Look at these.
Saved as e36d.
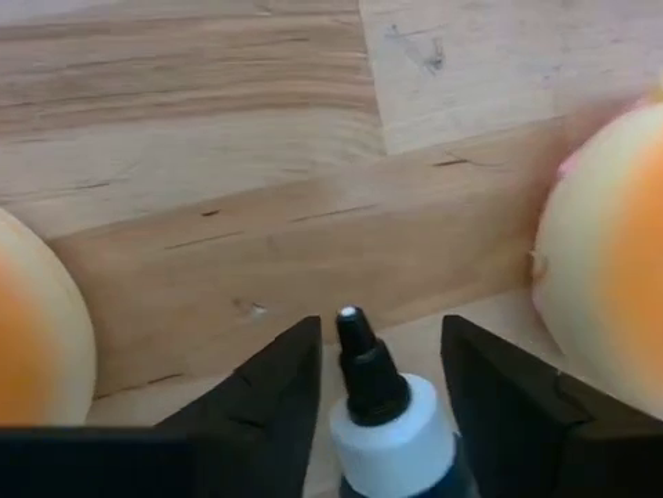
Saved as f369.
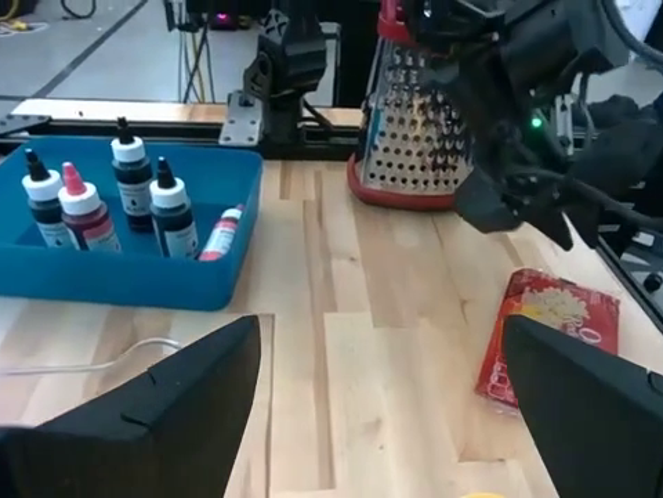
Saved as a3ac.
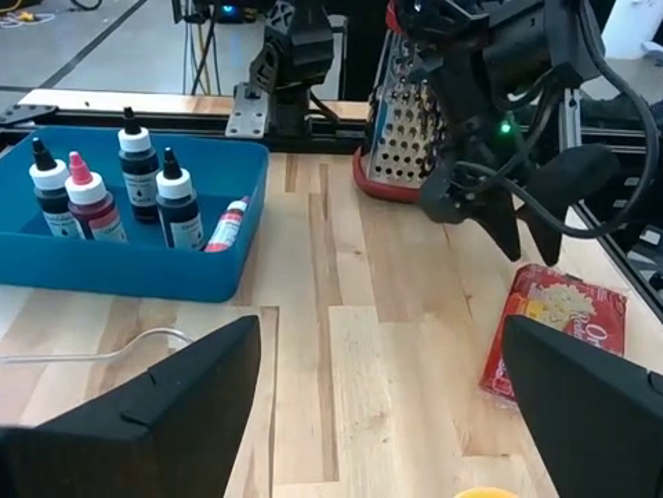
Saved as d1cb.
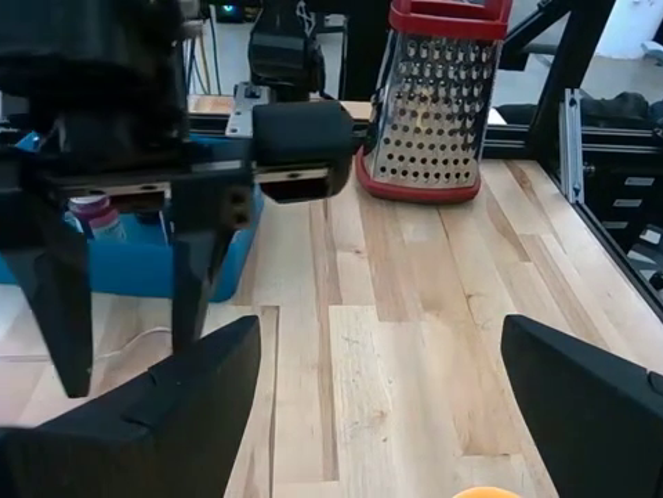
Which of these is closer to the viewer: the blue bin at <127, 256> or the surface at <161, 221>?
blue bin at <127, 256>
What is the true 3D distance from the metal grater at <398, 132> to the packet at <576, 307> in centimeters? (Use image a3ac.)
25.4
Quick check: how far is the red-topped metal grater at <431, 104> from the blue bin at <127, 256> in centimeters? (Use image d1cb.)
33.0
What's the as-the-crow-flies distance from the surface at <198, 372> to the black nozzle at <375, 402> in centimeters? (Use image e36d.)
4.7
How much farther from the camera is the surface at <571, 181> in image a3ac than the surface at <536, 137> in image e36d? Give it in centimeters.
20.8
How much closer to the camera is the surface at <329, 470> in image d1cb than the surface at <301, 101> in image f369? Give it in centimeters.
29.3
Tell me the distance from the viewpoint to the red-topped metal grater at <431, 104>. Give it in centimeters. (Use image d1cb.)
46.9
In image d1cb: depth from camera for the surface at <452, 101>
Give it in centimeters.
46.6
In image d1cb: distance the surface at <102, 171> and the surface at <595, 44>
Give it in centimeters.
59.5
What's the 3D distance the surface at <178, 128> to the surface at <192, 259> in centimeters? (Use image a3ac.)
34.5
